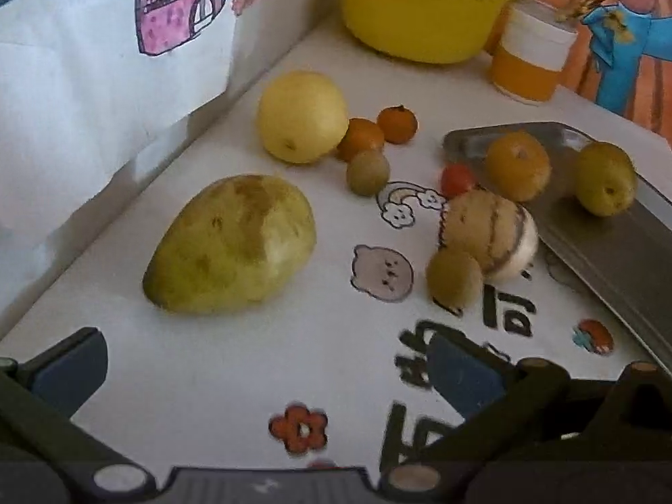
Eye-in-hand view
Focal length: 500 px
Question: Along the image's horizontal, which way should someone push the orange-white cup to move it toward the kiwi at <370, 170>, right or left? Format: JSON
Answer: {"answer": "left"}

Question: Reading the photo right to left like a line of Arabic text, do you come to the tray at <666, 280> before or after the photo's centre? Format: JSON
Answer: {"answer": "before"}

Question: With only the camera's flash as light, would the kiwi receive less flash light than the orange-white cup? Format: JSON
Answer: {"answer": "no"}

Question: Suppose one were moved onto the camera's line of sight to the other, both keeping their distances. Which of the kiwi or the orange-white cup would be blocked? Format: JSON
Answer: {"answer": "the orange-white cup"}

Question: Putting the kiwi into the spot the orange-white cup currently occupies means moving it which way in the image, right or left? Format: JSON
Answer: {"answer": "right"}

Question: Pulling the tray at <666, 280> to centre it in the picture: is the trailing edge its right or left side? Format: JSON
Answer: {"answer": "right"}

